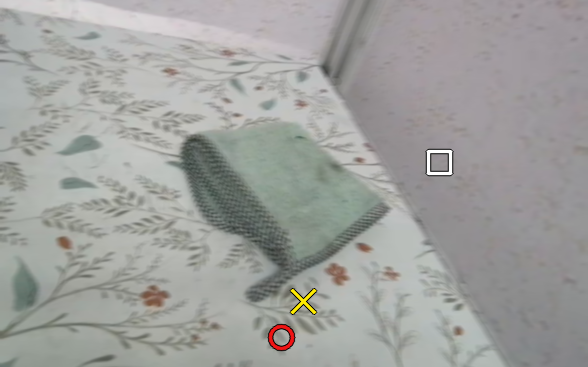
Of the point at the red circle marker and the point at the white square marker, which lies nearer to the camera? The closer one is the point at the red circle marker.
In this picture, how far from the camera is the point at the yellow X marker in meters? The depth is 0.263 meters.
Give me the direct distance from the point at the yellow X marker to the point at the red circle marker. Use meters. It comes to 0.031 meters.
